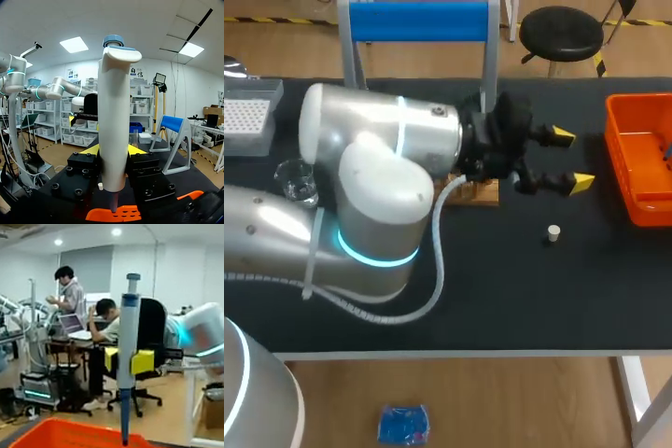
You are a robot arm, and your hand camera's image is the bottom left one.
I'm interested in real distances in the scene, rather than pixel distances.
How far would I have to move to get from pixel [45, 292] to pixel [174, 234] in a straight line? No need to be exact. 3.6 metres.
Estimate depth: pixel [91, 280]. No need to be exact. 6.0 metres.
Distance, pixel [113, 227] to pixel [91, 280]? No need to be exact. 1.9 metres.
Which object, pixel [194, 237] or pixel [45, 292], has more distance to the camera? Pixel [45, 292].
Which one is deeper in the image, pixel [174, 234] or pixel [112, 330]? Pixel [174, 234].
Check: pixel [113, 227] nearer than 6.3 metres to camera? Yes.
